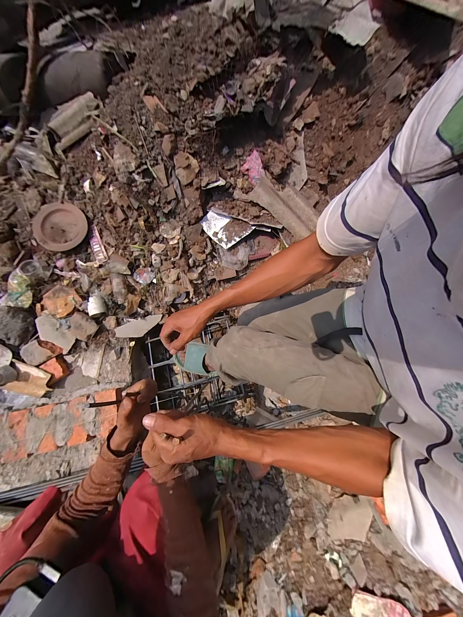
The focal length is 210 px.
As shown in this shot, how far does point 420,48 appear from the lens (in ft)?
2.31

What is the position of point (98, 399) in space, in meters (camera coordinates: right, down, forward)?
(-0.492, 0.335, 0.764)

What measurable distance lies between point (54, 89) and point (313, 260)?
109.7 cm

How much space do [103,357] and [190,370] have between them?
36.1cm

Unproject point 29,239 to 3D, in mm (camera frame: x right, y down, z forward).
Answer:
(-801, -276, 822)

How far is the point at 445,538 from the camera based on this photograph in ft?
0.65

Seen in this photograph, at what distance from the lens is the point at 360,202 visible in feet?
0.92

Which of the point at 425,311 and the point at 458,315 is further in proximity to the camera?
the point at 425,311

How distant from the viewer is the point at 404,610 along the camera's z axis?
24.68 inches

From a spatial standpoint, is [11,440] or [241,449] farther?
[11,440]

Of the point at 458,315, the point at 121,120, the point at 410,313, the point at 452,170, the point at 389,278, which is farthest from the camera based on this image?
the point at 121,120

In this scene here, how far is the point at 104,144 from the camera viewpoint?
2.337 ft

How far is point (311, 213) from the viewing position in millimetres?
766

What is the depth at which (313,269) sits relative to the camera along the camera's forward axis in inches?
15.55

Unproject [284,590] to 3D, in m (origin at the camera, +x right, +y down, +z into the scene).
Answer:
(0.171, 0.914, 0.671)

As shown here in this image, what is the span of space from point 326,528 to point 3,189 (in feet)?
5.92

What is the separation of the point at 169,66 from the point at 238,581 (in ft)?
5.07

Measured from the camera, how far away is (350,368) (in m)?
0.39

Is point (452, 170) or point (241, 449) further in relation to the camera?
point (241, 449)

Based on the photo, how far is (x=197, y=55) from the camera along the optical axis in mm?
578

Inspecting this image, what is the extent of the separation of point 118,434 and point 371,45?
1.38 meters

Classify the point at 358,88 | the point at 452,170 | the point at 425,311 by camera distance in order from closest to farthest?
the point at 452,170, the point at 425,311, the point at 358,88

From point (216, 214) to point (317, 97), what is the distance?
20.65 inches
